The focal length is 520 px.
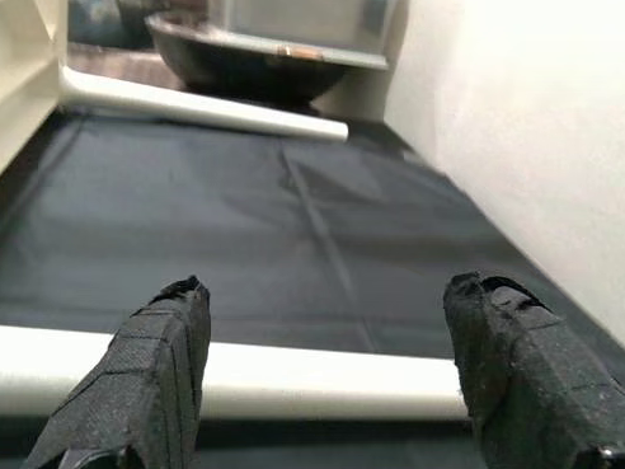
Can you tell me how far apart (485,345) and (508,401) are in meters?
0.010

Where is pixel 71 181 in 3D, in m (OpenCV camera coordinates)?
(-0.222, -0.049, 0.460)

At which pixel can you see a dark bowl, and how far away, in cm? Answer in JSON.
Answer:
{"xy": [245, 64], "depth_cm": 84.2}

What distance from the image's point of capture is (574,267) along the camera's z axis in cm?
47.7

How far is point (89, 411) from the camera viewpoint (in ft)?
0.208

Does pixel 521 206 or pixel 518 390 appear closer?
pixel 518 390

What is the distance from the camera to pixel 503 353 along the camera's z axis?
80 millimetres

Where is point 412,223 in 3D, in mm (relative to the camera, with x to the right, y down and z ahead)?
(103, -12, 542)

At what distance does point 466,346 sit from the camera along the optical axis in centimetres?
9.5

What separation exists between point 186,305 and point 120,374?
21mm

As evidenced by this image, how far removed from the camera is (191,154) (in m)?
0.590

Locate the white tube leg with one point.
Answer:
(295, 381)

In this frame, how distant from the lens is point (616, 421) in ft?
0.209

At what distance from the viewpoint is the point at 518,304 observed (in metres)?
0.085

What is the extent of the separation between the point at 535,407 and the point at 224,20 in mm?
839

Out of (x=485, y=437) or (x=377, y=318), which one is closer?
(x=485, y=437)

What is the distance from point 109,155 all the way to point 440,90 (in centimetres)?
45.6

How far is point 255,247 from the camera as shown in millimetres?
424
